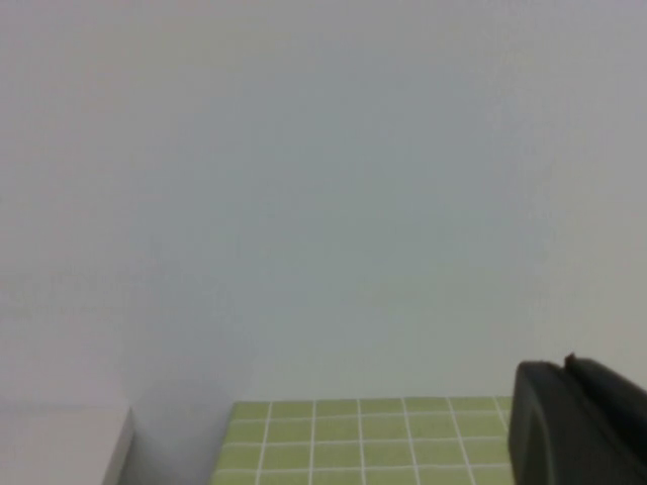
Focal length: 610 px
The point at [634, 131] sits 55cm from the camera.
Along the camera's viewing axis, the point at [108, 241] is 60cm out.
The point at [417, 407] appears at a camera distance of 65cm.
